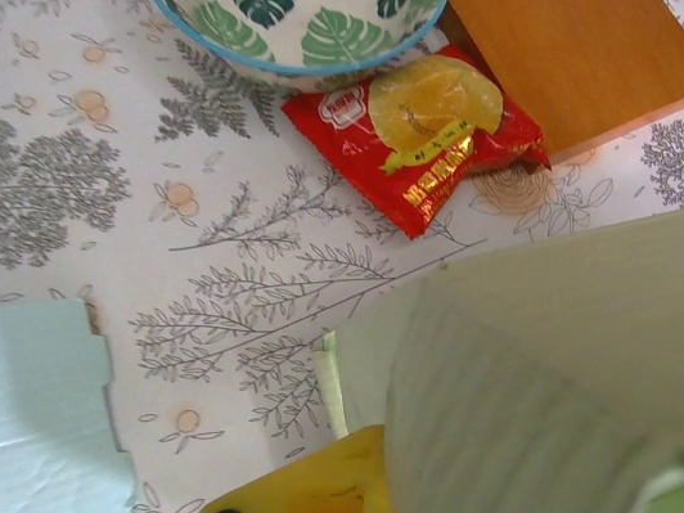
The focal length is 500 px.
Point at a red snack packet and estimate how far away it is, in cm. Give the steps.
Position in the image: (417, 133)
Endpoints: (342, 174), (499, 90)
Apparent size = √((499 − 342)² + (174 − 90)²) = 178 px
Actual size ≈ 8.0 cm
Distance = focal length × actual size ÷ apparent size = 500 × 8.0 ÷ 178 = 22.5 cm
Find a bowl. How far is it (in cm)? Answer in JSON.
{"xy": [295, 18], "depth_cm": 23.8}
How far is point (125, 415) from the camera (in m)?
0.19
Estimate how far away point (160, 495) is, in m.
0.18
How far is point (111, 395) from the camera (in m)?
0.19
